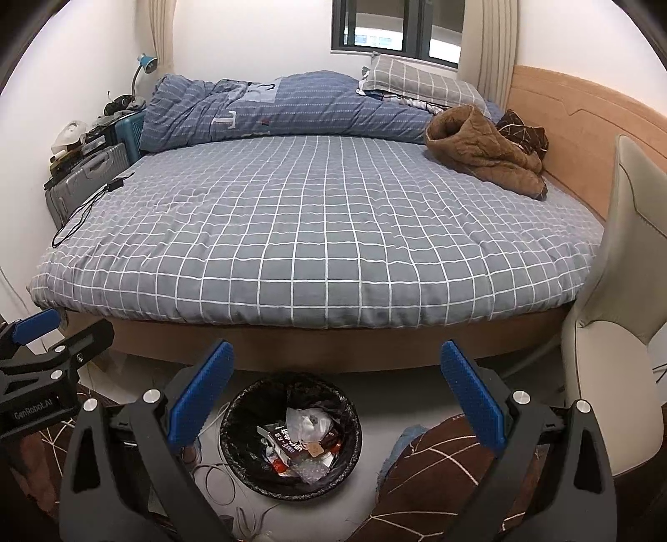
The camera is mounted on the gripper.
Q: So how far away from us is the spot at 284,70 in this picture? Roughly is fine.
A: Somewhere near 105 cm.
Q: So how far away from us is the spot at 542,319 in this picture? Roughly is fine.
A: Somewhere near 45 cm.
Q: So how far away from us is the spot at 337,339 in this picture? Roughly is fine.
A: Somewhere near 43 cm.
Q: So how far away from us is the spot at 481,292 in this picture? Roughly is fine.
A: Somewhere near 38 cm.
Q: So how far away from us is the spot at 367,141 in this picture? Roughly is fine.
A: Somewhere near 100 cm.
